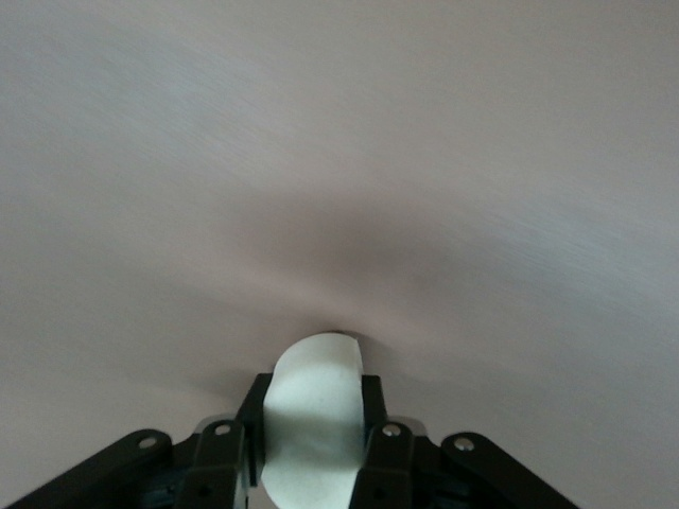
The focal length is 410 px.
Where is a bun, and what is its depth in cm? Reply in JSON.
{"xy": [314, 372], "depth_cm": 13.4}
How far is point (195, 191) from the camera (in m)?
0.146
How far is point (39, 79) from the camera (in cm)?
13.8
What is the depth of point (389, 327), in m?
0.158
